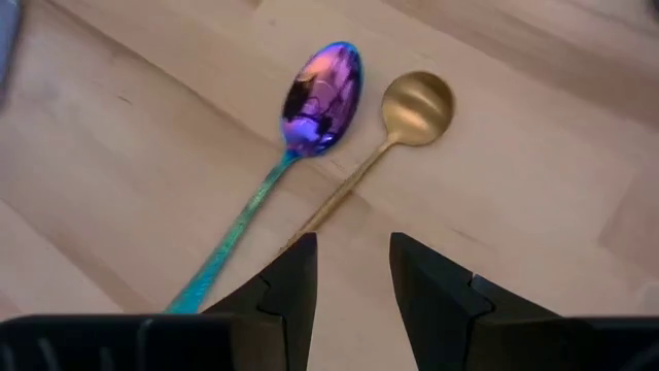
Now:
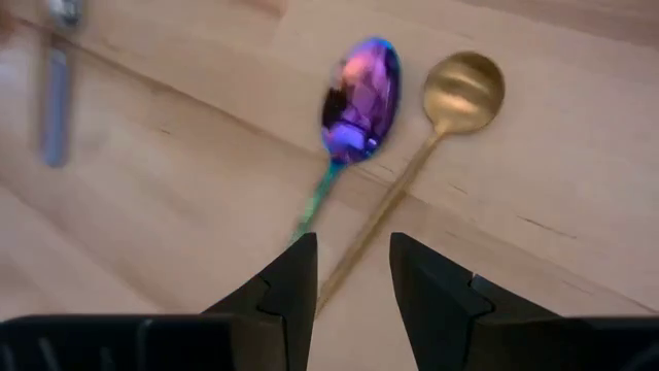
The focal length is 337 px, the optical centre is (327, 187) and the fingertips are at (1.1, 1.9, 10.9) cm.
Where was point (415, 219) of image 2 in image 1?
[357, 216]
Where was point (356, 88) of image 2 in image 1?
[320, 85]
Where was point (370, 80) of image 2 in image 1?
[334, 80]
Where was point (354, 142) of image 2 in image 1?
[310, 136]
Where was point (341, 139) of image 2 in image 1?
[298, 131]
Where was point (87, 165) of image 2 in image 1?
[28, 118]
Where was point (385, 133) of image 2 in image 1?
[341, 132]
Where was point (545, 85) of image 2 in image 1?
[489, 114]
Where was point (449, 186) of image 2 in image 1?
[392, 190]
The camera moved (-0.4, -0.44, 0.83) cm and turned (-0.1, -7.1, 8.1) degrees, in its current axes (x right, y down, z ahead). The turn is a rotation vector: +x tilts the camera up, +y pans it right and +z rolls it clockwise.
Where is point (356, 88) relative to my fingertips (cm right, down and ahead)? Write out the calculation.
Match in image 1: (320, 85)
Lens distortion: small
Corrected for the turn = (320, 85) rotated by (0.1, 7.1, -8.1) degrees = (347, 83)
Shift in x = 347 - 356 = -9 px, too small to triangulate
Depth ≈ 16.9 cm
Right of the camera = (x - centre x) * depth / focal length = (356 - 327) * 16.9 / 337 = 1.5 cm
Down from the camera = (y - centre y) * depth / focal length = (88 - 187) * 16.9 / 337 = -5.0 cm
Offset = (right, down, depth) - fingertips = (1.5, -5.0, 16.9) - (1.1, 1.9, 10.9) = (0.4, -6.9, 6.0) cm
Between the fingers? no
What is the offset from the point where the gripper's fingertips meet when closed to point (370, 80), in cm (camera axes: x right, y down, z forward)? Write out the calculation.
Match in image 1: (334, 80)
Lens distortion: small
Corrected for the turn = (334, 80) rotated by (0.1, 7.1, -8.1) degrees = (361, 76)
Shift in x = 361 - 370 = -9 px, too small to triangulate
Depth ≈ 16.6 cm
Right of the camera = (x - centre x) * depth / focal length = (370 - 327) * 16.6 / 337 = 2.1 cm
Down from the camera = (y - centre y) * depth / focal length = (80 - 187) * 16.6 / 337 = -5.3 cm
Offset = (right, down, depth) - fingertips = (2.1, -5.3, 16.6) - (1.1, 1.9, 10.9) = (1.0, -7.2, 5.7) cm
Between the fingers? no
